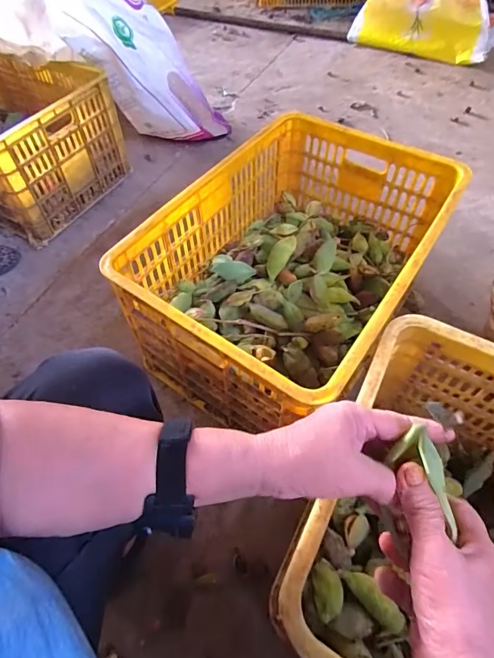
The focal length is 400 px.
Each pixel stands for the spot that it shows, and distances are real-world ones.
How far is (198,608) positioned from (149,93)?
4.015 ft

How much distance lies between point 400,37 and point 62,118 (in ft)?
5.134

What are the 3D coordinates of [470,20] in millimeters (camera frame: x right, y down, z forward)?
(887, -1235, 1556)

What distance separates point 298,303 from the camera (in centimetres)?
72.8

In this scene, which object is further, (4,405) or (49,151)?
(49,151)

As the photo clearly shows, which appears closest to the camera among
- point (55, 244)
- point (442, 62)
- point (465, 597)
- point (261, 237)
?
point (465, 597)

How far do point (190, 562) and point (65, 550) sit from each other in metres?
0.379

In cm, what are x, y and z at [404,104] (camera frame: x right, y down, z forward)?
(59.1, -85.1, 148.0)

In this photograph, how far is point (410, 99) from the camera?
1.506 metres

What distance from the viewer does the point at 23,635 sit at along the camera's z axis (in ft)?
0.757

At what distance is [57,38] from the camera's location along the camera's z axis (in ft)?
3.041

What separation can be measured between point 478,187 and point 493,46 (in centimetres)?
105.3

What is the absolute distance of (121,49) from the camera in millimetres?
1017

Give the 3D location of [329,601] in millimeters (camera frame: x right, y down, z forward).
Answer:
(100, 332, 520)

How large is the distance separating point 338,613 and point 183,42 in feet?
7.071

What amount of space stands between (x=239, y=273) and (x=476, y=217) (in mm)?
780

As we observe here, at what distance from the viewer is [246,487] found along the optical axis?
0.968ft

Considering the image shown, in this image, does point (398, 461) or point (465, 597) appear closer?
point (465, 597)

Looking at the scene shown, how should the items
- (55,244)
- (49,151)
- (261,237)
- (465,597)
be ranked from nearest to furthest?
(465,597) → (261,237) → (49,151) → (55,244)

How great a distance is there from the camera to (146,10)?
1091 mm

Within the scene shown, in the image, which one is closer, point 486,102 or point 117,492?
point 117,492

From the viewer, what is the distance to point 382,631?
0.540m

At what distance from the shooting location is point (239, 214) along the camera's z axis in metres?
0.899
